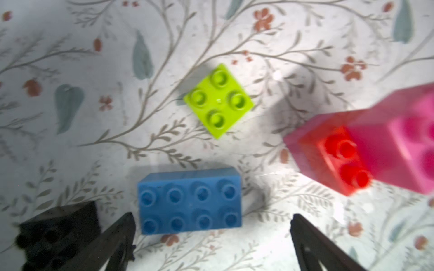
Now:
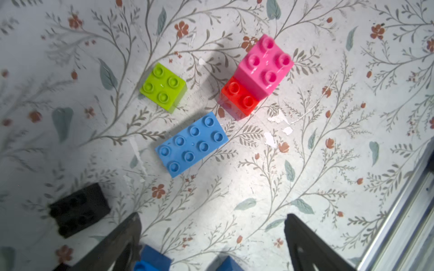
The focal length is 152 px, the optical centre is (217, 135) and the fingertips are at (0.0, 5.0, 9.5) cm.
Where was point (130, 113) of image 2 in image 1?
[160, 121]
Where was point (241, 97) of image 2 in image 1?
[353, 169]
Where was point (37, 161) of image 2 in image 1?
[23, 150]
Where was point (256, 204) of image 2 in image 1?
out of view
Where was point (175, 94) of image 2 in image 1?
[235, 119]
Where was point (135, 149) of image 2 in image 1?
[155, 172]
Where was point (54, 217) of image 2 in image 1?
[21, 248]
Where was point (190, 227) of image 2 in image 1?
out of view
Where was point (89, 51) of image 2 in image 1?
[126, 16]
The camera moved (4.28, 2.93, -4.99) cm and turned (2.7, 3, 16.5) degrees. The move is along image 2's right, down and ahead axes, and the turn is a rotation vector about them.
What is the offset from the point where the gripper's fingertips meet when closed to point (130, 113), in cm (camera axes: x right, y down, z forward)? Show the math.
In image 1: (160, 121)
Lens distortion: small
Without the rotation = (160, 121) rotated by (-2.7, -3, -16.5) degrees = (150, 146)
Shift in y = 146 - 113 = 33 px
Pixels from centre = 146 - 135 = 11 px
Depth = (focal length * move down - pixels from centre * move ahead) / shift = (152 * 2.93 - 11 * (-4.99)) / 33 = (445.36 - (-54.89)) / 33 = 500.25 / 33 = 15.2 cm
Right of the camera = (x - centre x) * depth / focal length = (130 - 217) * 15.2 / 152 = -8.7 cm
Down from the camera = (y - centre y) * depth / focal length = (113 - 135) * 15.2 / 152 = -2.2 cm
From the fingertips = (right, down, depth) - fingertips = (-8.7, -2.2, 15.2) - (0.0, 5.0, 9.5) = (-8.7, -7.2, 5.7) cm
Would closing now pinch that exact spot? no
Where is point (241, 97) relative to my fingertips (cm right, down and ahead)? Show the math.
In image 1: (353, 169)
Lens distortion: small
Without the rotation = (353, 169) rotated by (-2.7, -3, -16.5) degrees = (345, 137)
Shift in x = 345 - 241 = 104 px
Pixels from centre = 345 - 217 = 128 px
Depth = (focal length * move right - pixels from centre * move ahead) / shift = (152 * 4.28 - 128 * (-4.99)) / 104 = (650.56 - (-638.72)) / 104 = 1289.28 / 104 = 12.4 cm
Right of the camera: about 2.0 cm
Down from the camera: about -2.9 cm
From the fingertips = (right, down, depth) - fingertips = (2.0, -2.9, 12.4) - (0.0, 5.0, 9.5) = (2.0, -7.9, 2.9) cm
Would closing now pinch that exact spot? no
